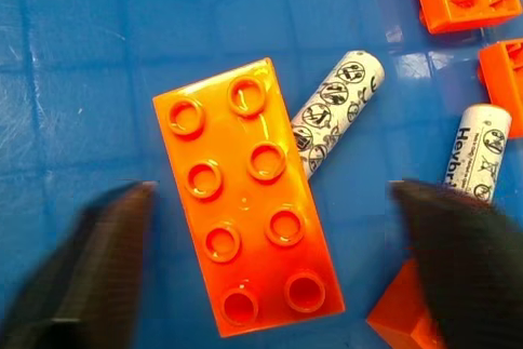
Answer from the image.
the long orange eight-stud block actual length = 62 millimetres.
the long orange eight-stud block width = 31 millimetres.
